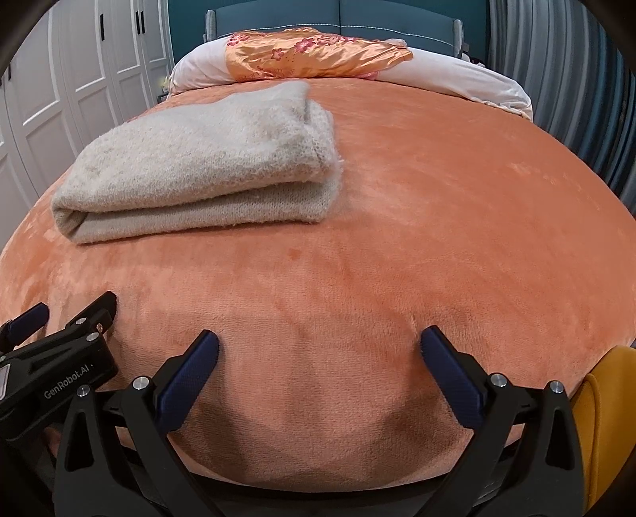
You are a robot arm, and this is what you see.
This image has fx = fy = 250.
1. What's the distance to point [216, 136] from the camera position? I need it in centimetres. A rough figure will do. Digits only.
13
2. What's the distance to point [192, 170] from the camera position? I need it in centimetres. A rough figure will do. Digits only.
12
3. What's the distance to point [342, 102] from the camera position? I need it in centimetres. A rough figure will do. Digits only.
39
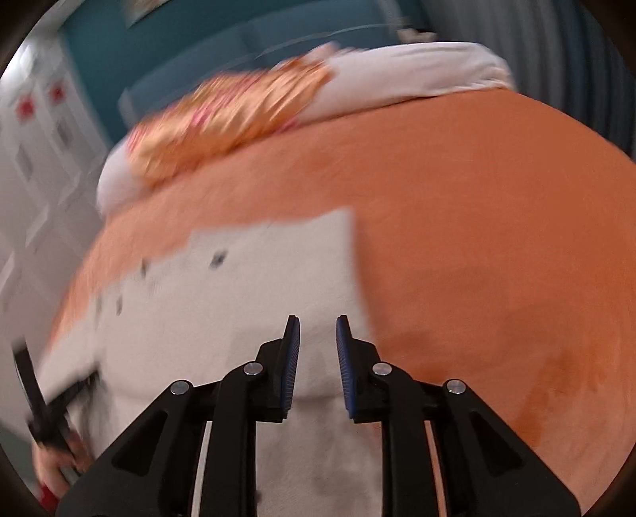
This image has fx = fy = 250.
4. What's the distance to point [413, 255] from the camera position? I need it in centimetres. A rough figure will do. Digits only.
21
5. What's the distance to point [385, 161] from the camera position? I need it in centimetres. A rough figure will do. Digits only.
35
6. What's the distance to point [490, 374] from the camera position? I need it in centimetres. A rough figure will do. Digits only.
12
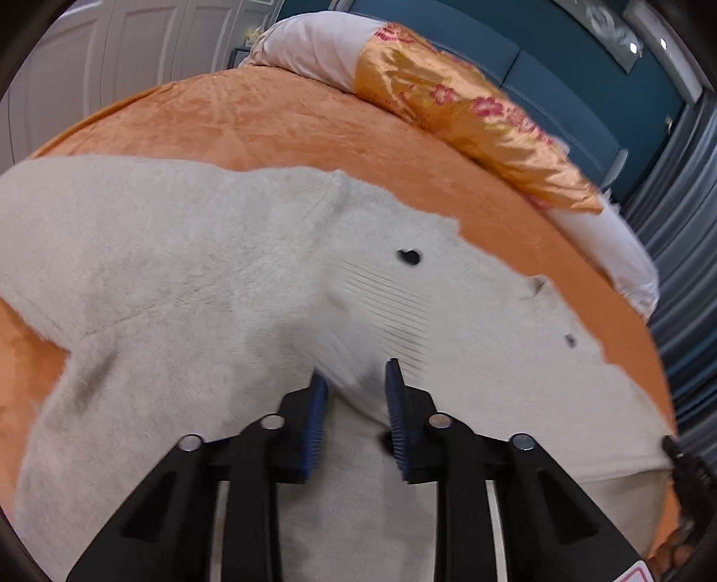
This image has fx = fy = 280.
7. What's the distance to point [285, 225] from the camera position? I need it in centimetres. A rough figure will do. Digits only.
17
8. What's the distance to point [506, 109] from the camera position? I need it in centimetres. A rough figure will do. Digits only.
48
9. What's the distance to point [443, 258] from the camera position? I need it in centimetres. A rough figure will do. Digits only.
22
